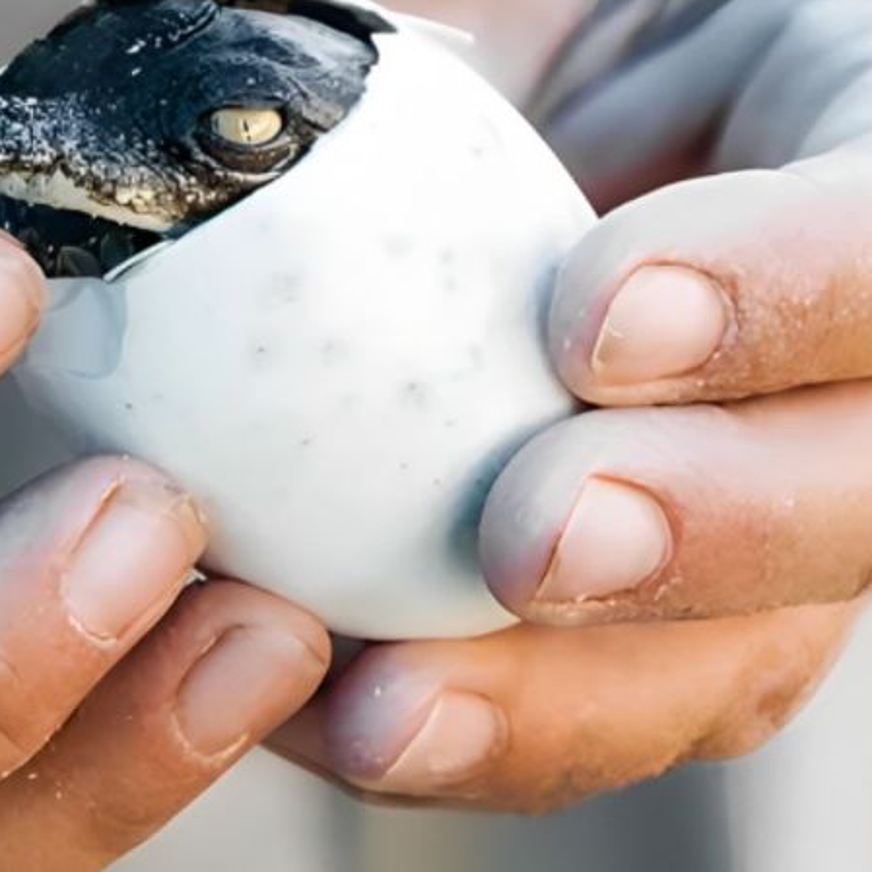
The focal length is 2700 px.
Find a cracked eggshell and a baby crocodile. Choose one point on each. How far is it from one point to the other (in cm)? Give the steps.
Cracked eggshell: pixel (340, 340), depth: about 22.8 cm
Baby crocodile: pixel (150, 123), depth: about 22.6 cm
Difference across the image: about 2.4 cm
Depth difference = 22.8 - 22.6 = 0.2 cm
Straight-line distance = sqrt(difference across the image^2 + depth difference^2) = sqrt(2.4^2 + 0.2^2) = 2.4 cm
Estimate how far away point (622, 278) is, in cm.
22.7
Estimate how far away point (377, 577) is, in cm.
24.2
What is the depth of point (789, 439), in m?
0.24
